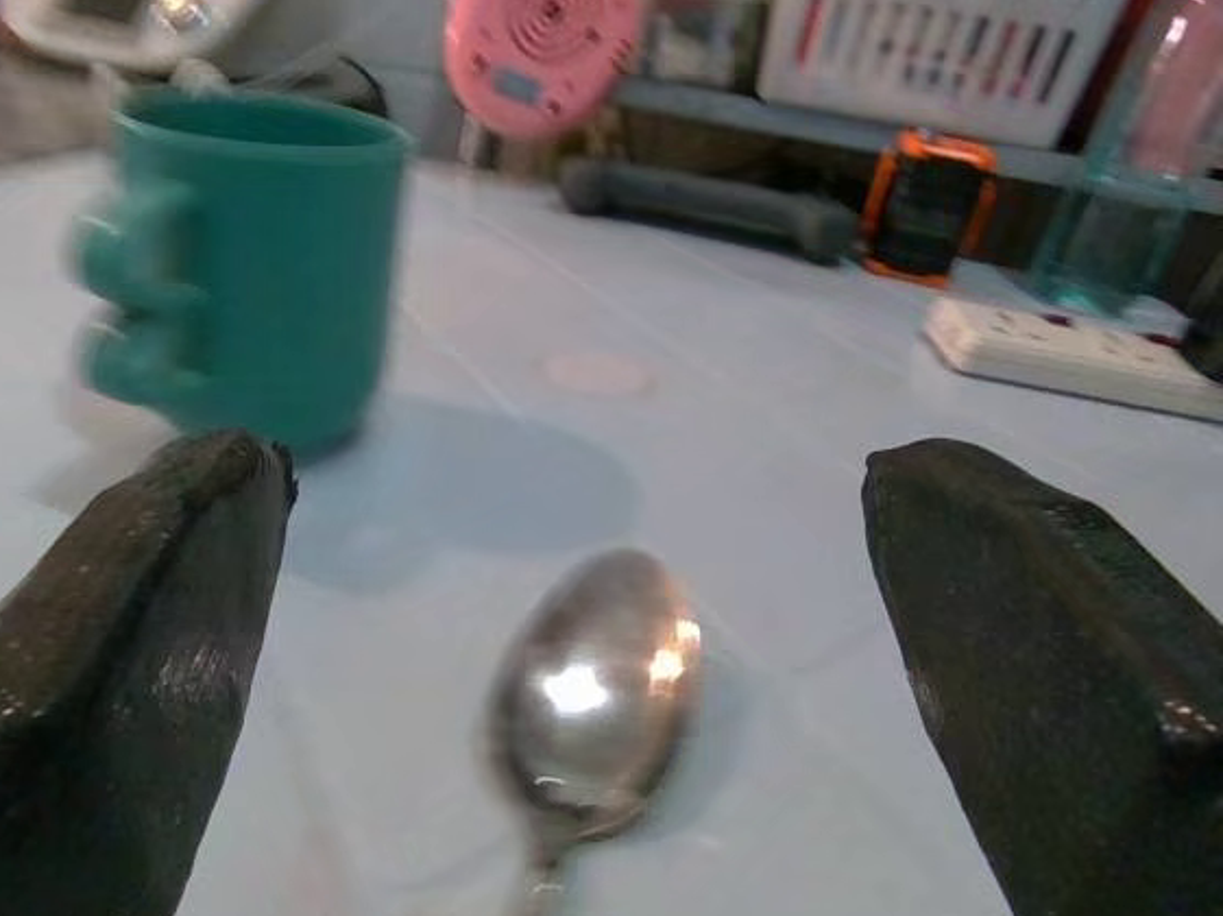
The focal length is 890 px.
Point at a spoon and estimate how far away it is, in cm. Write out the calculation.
Location: (596, 688)
Endpoints: (491, 720), (649, 799)
Apparent size = sqrt((649 - 491)^2 + (799 - 720)^2) = 177 px
True size: about 3.4 cm
Distance = focal length * true size / apparent size = 890 * 3.4 / 177 = 17.1 cm
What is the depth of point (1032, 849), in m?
0.070
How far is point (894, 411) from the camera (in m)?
0.356
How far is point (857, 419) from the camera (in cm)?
34.2
